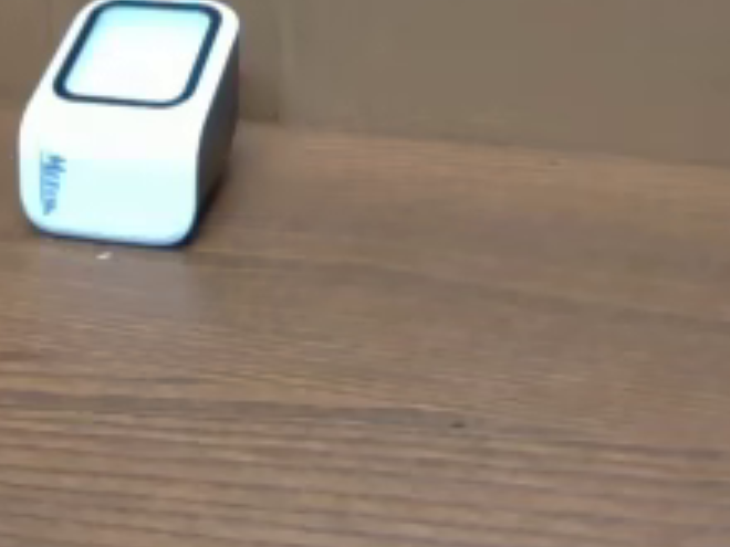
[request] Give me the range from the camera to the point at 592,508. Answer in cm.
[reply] Roughly 37.8cm
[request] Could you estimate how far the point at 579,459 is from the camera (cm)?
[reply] Roughly 39.9cm
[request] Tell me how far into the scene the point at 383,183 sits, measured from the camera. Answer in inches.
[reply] Roughly 23.0in
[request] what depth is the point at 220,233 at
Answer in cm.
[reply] Roughly 52.9cm
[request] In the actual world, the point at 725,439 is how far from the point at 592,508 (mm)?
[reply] Roughly 68mm
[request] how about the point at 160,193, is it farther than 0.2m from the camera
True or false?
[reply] True
